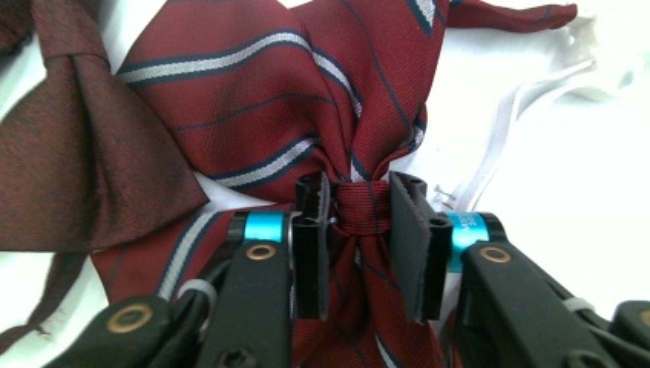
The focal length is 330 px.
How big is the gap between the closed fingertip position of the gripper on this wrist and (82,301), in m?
0.101

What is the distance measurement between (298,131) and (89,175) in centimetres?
6.0

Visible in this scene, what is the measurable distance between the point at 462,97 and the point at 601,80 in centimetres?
4.4

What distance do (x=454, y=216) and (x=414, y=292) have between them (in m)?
0.019

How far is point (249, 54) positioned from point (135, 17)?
45mm

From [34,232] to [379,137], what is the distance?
3.62 inches

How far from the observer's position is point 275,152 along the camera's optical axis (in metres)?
0.099

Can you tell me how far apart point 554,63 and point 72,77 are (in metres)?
0.144

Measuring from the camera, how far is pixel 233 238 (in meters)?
0.076

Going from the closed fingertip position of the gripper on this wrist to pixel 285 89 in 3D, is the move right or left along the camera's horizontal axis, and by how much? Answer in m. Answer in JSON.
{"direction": "left", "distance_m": 0.021}

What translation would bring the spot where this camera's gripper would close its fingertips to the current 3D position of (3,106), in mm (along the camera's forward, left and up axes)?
(0, 120, 34)

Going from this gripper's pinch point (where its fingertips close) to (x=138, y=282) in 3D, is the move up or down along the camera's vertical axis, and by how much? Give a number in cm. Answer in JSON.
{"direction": "down", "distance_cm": 2.0}

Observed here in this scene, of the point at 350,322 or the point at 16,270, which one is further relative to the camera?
the point at 16,270

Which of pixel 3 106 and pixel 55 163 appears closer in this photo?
pixel 55 163

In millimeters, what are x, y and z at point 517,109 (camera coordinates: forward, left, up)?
(102, -59, 23)

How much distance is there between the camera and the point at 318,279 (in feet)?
0.242

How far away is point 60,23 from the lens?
0.297 ft

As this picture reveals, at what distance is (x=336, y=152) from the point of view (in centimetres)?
8.9

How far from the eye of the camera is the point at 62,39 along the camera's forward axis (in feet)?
0.296

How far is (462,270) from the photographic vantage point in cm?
7.2

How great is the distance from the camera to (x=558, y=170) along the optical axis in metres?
0.108

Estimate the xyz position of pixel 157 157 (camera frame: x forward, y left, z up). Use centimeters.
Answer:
(9.8, 5.0, 0.8)

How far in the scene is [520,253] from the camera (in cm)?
6.6

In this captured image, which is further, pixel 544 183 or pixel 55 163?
pixel 544 183

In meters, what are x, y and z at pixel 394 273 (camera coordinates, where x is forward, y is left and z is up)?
(0.088, -0.018, -0.024)
